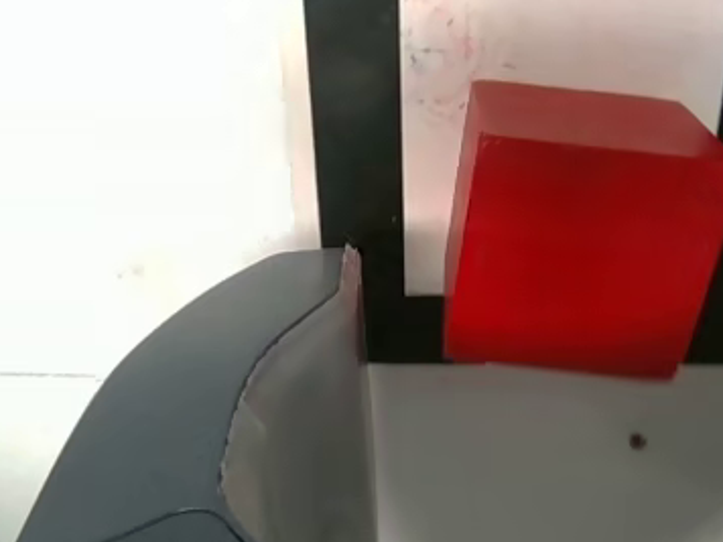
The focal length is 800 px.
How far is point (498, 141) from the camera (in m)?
0.122
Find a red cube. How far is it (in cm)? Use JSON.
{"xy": [589, 230], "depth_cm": 12.6}
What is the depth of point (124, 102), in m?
0.162
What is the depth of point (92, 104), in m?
0.163
